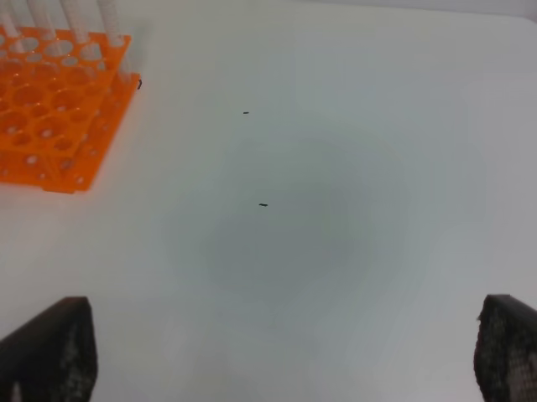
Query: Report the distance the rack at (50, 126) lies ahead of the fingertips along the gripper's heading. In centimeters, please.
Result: 35.2 cm along the approach axis.
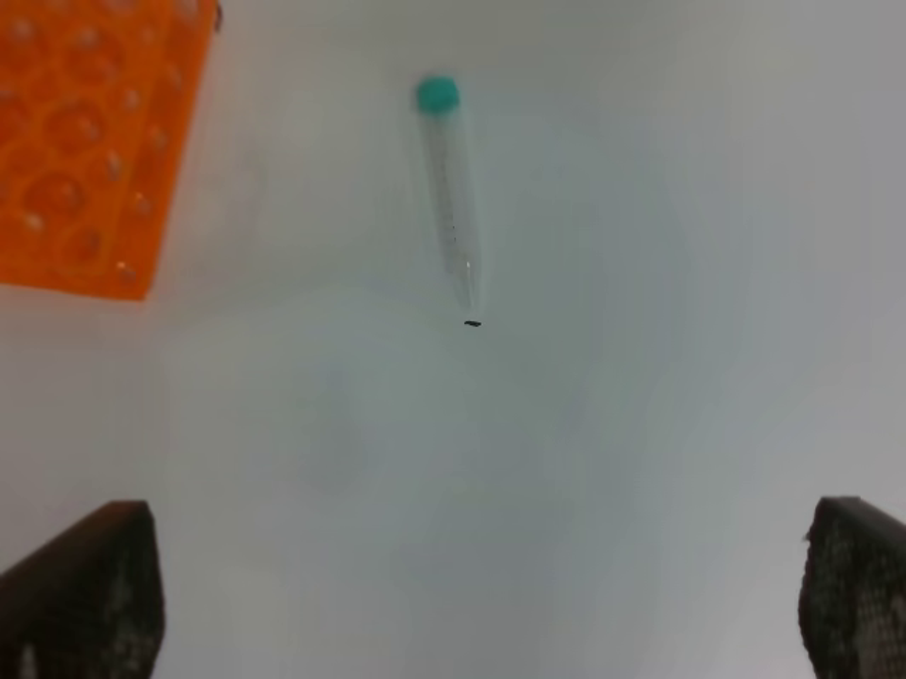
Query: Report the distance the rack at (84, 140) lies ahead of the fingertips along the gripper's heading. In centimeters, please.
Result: 29.3 cm along the approach axis.
